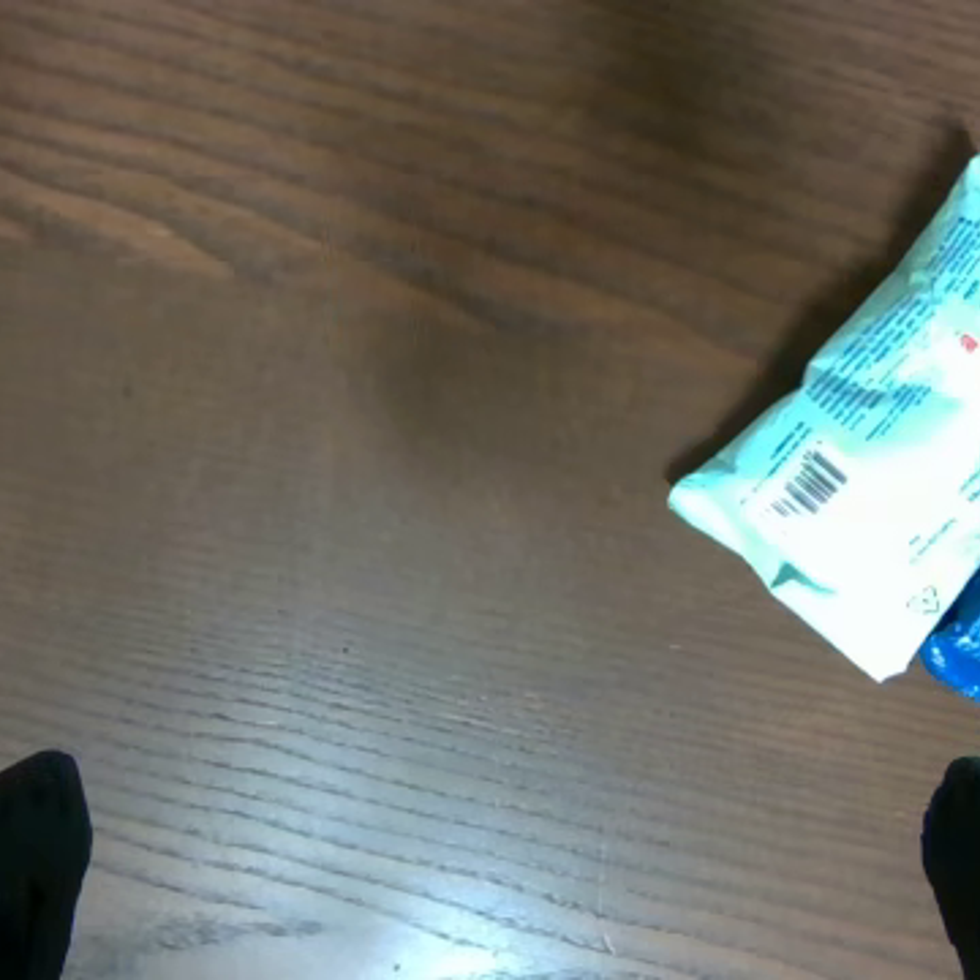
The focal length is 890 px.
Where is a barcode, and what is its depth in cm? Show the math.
Pixel: (818, 477)
Opposite edges: (784, 515), (832, 460)
Apparent size = √((832 − 784)² + (515 − 460)²) = 73 px
Actual size ≈ 2.0 cm
Distance from the camera = focal length × actual size / apparent size = 890 × 2.0 / 73 = 24.4 cm
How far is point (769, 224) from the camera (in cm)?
26.7
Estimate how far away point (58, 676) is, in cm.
25.6
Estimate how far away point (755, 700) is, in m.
0.266
